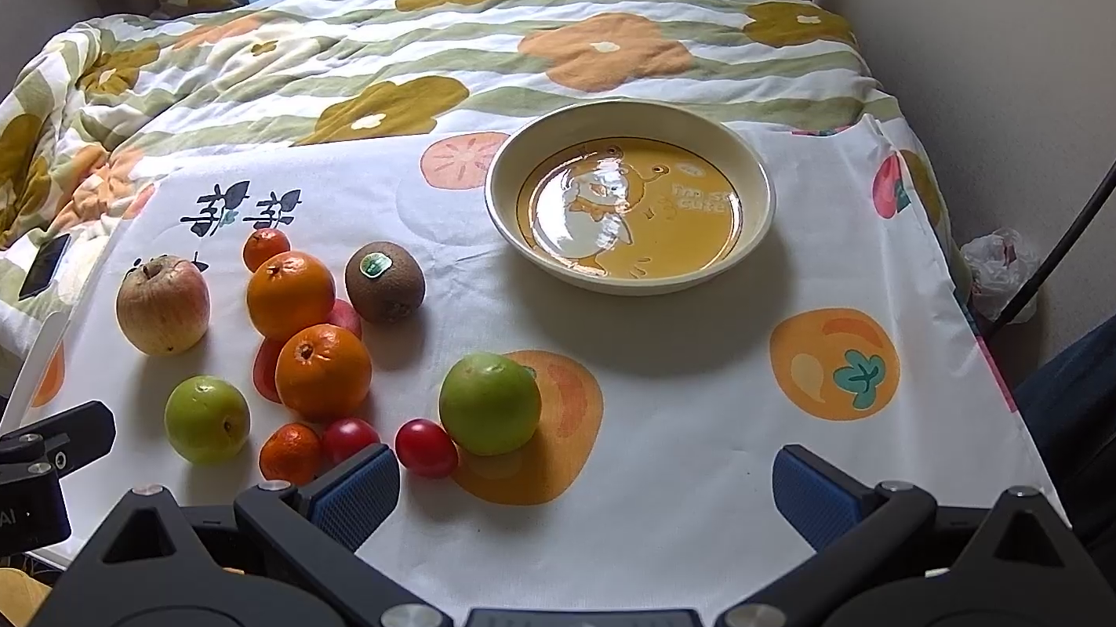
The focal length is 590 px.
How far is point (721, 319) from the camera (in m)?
0.364
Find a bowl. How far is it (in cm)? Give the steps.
Location: (619, 196)
Edge pixels: (486, 184), (773, 209)
Apparent span = sqrt((773 - 486)^2 + (209 - 184)^2) = 288 px
Real span ≈ 19.9 cm
Distance from the camera = focal length * real span / apparent span = 590 * 19.9 / 288 = 40.8 cm
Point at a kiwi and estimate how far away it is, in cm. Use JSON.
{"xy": [383, 277], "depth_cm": 34.5}
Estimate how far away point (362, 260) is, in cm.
35.2
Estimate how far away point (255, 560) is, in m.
0.077
